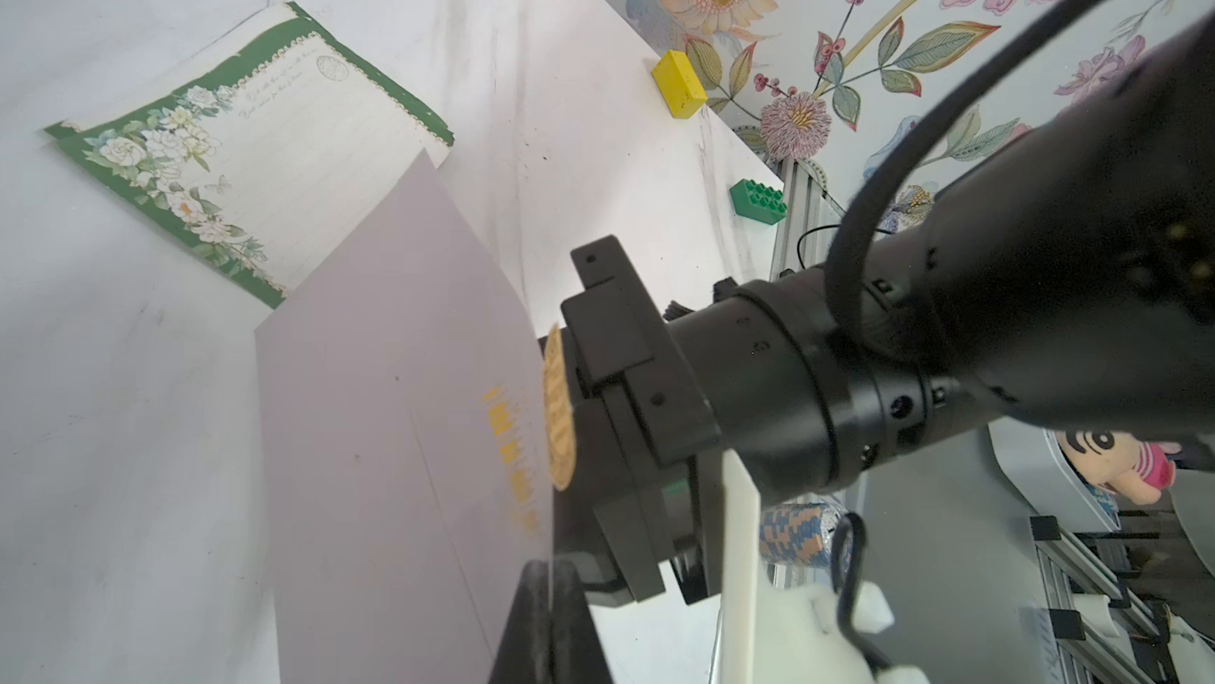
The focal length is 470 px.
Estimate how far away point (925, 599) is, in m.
0.443
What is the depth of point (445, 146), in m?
0.335
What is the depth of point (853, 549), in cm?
11.8
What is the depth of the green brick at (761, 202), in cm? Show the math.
Real size ≈ 7.2 cm
Edge pixels: (728, 192), (787, 211)
Apparent size = √((787 − 728)² + (211 − 192)²) = 62 px
Distance = focal length × real size / apparent size = 470 × 7.2 / 62 = 54.6 cm
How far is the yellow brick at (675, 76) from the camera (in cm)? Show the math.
Real size ≈ 6.7 cm
Edge pixels: (664, 56), (694, 113)
Apparent size = √((694 − 664)² + (113 − 56)²) = 64 px
Distance = focal length × real size / apparent size = 470 × 6.7 / 64 = 49.2 cm
